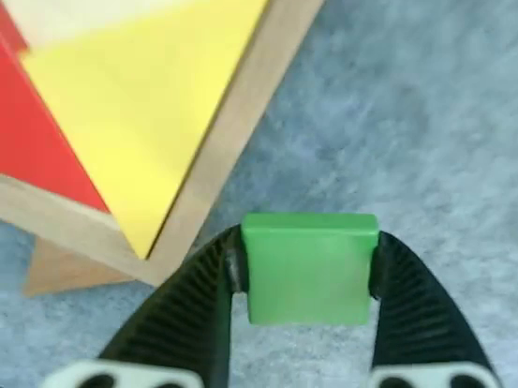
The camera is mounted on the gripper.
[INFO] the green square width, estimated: 3.4 centimeters.
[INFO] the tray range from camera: 10.9 centimeters.
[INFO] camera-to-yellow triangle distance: 11.2 centimeters.
